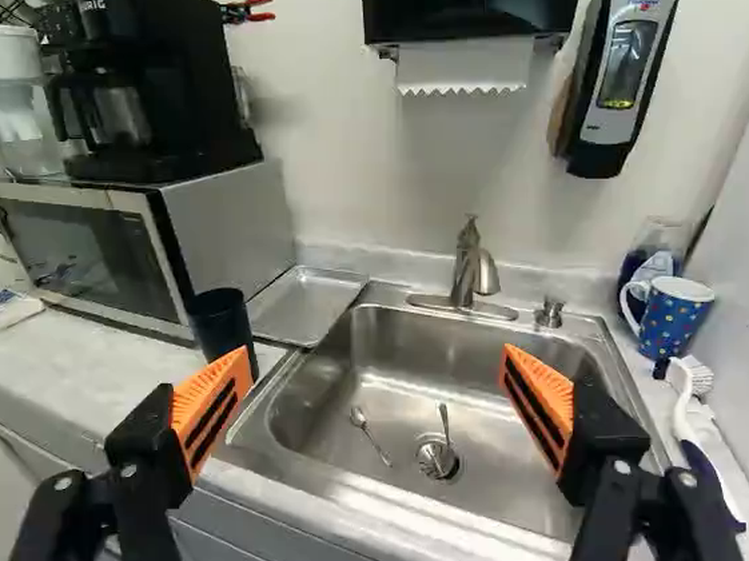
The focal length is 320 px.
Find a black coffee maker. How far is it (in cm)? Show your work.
Pixel: (142, 95)
Edge pixels: (47, 84), (224, 37)
Size in pixels = sqrt((224 - 47)^2 + (84 - 37)^2) = 183 px
Actual size ≈ 31.7 cm
Distance = focal length * actual size / size in pixels = 320 * 31.7 / 183 = 55.4 cm
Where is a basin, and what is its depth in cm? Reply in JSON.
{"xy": [394, 358], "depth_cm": 79.4}
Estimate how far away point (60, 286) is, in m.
0.72
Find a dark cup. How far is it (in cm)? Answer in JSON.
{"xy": [228, 321], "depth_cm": 48.4}
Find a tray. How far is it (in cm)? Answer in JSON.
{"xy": [294, 311], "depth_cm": 74.8}
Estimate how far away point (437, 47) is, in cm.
48.2
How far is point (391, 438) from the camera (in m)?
0.57
